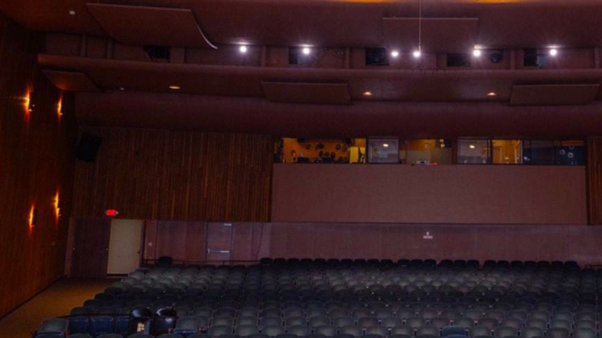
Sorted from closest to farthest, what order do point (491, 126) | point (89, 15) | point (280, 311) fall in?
point (280, 311)
point (89, 15)
point (491, 126)

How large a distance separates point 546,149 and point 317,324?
10022 mm

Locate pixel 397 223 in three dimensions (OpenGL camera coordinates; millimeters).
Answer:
(2585, -1444, -17444)

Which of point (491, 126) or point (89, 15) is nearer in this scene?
point (89, 15)

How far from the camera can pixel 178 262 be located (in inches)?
703

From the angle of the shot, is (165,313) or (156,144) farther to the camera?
(156,144)

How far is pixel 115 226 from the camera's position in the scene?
18.0 meters

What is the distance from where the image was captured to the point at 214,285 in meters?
13.6

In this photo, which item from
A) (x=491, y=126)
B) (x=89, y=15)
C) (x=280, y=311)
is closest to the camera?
(x=280, y=311)

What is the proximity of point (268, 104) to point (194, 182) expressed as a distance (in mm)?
3348

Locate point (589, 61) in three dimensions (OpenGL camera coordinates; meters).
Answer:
(5.90, 2.19, -12.70)

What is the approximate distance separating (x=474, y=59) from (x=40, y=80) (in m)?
8.80

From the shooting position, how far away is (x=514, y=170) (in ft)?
54.8

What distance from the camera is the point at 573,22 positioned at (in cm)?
1100

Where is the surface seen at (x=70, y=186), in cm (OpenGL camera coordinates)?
(-541, -38, -1765)

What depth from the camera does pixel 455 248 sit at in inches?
675

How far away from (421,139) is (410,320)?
8729 mm

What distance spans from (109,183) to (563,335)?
12358 millimetres

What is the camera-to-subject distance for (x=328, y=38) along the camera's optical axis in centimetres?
1295

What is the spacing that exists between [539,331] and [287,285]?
573 centimetres

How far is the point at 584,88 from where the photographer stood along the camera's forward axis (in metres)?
13.1

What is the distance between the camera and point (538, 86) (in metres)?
13.4

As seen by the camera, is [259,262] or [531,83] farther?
[259,262]
